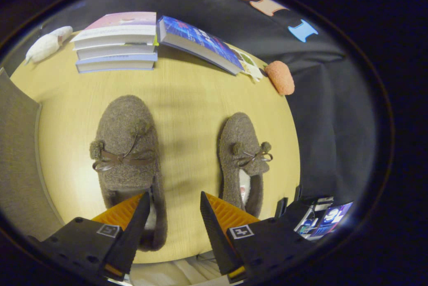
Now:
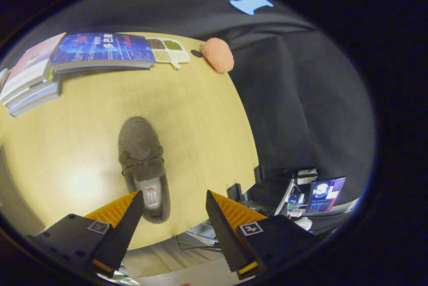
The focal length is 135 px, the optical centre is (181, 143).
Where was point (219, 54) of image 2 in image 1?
[285, 77]
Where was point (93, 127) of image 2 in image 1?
[189, 112]
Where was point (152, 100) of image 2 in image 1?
[241, 105]
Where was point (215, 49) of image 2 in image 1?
[281, 72]
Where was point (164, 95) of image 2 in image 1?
[248, 103]
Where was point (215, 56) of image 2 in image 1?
[281, 78]
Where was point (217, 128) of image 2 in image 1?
[280, 144]
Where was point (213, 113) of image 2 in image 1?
[279, 130]
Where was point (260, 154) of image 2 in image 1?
hidden
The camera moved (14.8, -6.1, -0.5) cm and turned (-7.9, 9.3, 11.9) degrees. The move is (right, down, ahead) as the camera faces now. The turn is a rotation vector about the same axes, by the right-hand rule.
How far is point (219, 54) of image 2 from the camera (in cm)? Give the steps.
Same point in image 1: (285, 77)
Lens distortion: too large to triangulate
Estimated depth ≈ 37.8 cm
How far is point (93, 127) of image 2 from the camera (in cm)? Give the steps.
Same point in image 1: (189, 112)
Lens distortion: too large to triangulate
Estimated depth ≈ 24.6 cm
